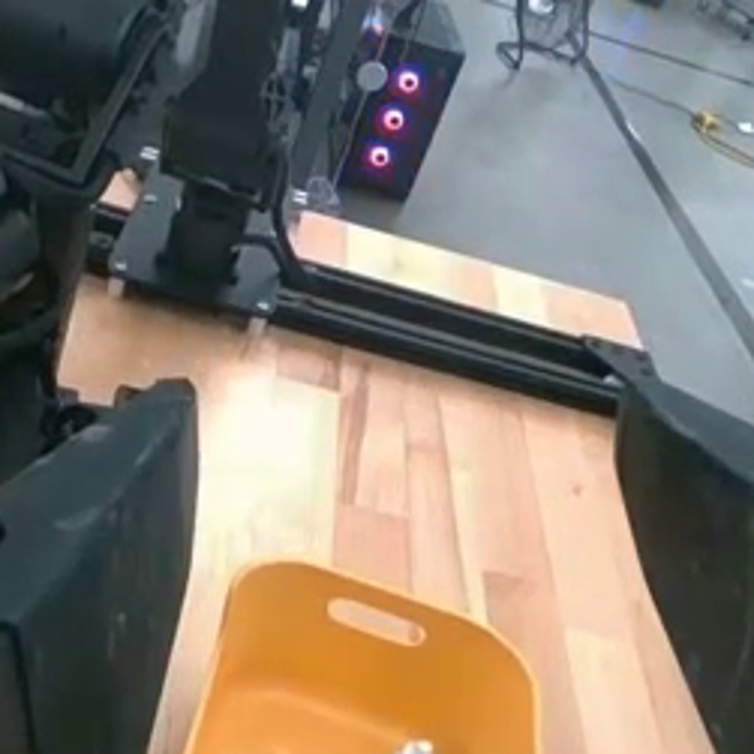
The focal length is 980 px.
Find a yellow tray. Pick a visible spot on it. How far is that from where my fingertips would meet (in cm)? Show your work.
Where the fingertips would meet: at (390, 436), depth ~ 10.9 cm
Yellow tray: at (355, 671), depth ~ 47.5 cm
Ahead = object depth - fingertip depth = 47.5 - 10.9 = 36.6 cm
Right of the fingertips ~ 1.9 cm
Down from the fingertips ~ 17.8 cm
Straight-line distance = sqrt(ahead**2 + right**2 + down**2) = sqrt(36.6**2 + 1.9**2 + 17.8**2) = 40.7 cm
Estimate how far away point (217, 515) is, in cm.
56.9
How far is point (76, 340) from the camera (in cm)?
66.1
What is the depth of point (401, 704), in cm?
47.6
